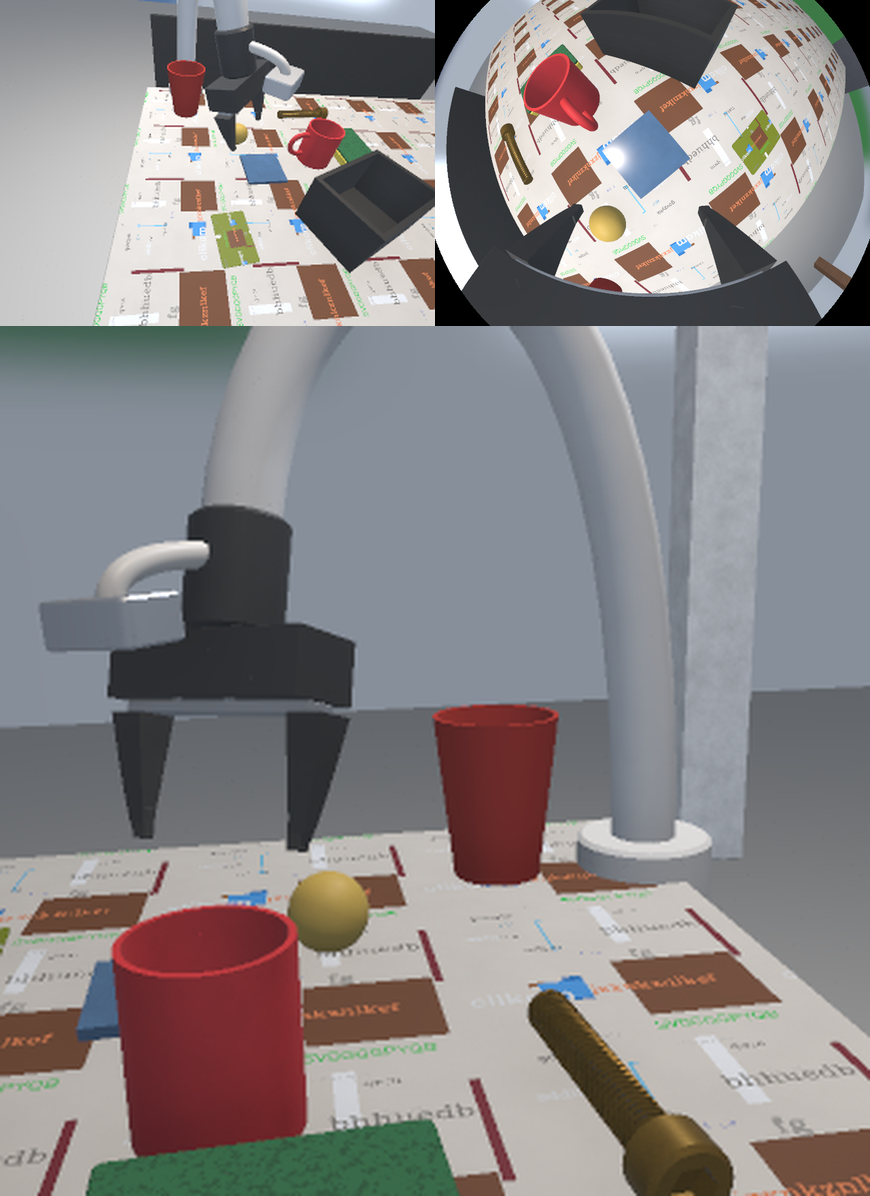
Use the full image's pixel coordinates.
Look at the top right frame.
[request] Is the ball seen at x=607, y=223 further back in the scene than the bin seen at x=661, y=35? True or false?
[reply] true
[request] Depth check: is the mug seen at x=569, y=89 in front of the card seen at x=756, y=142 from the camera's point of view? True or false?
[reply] true
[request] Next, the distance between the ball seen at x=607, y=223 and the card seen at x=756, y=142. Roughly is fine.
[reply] about 0.21 meters
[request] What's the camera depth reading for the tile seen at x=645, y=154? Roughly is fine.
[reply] about 0.16 meters
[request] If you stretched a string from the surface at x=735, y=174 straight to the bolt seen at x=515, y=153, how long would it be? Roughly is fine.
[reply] about 0.34 meters
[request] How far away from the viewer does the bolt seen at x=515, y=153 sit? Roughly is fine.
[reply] about 0.16 meters
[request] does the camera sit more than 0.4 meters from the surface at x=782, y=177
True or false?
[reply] false
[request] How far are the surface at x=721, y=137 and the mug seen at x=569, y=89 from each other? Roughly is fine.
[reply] about 0.18 meters
